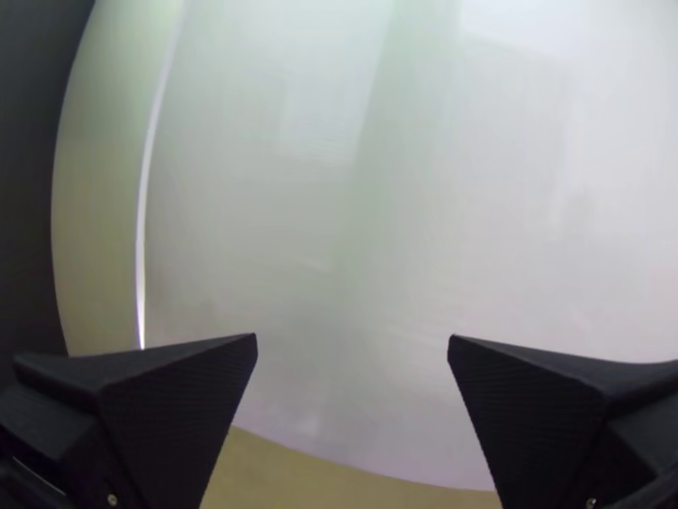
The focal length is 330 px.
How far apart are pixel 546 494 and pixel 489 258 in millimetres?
503

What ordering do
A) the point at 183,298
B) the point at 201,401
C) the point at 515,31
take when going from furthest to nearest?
the point at 183,298, the point at 515,31, the point at 201,401

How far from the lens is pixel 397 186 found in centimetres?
51.8

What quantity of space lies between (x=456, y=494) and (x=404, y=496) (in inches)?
4.08

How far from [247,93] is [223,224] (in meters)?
0.258

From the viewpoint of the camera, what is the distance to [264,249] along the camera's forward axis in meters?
0.594

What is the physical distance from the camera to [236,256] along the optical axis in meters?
0.612

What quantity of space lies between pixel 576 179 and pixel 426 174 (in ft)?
0.902

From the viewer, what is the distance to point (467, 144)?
1.571ft

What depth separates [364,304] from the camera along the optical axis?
22.40 inches

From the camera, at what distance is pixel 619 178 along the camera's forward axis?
16.32 inches

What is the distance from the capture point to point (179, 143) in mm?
600

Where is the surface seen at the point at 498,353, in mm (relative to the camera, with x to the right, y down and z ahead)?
(42, 26, 75)

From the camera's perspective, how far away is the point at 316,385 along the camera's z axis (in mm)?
627

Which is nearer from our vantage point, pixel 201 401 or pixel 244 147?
pixel 201 401

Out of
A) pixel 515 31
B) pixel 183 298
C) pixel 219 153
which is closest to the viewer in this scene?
pixel 515 31

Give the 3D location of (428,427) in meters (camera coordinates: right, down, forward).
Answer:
(0.184, 0.359, 0.589)

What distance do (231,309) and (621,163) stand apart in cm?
82.2

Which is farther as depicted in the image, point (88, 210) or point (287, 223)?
point (88, 210)

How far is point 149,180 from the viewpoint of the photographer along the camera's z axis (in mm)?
636

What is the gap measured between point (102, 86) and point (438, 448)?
1.253 metres

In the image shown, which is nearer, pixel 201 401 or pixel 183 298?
pixel 201 401

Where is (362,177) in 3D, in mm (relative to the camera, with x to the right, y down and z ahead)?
(38, -127, 528)
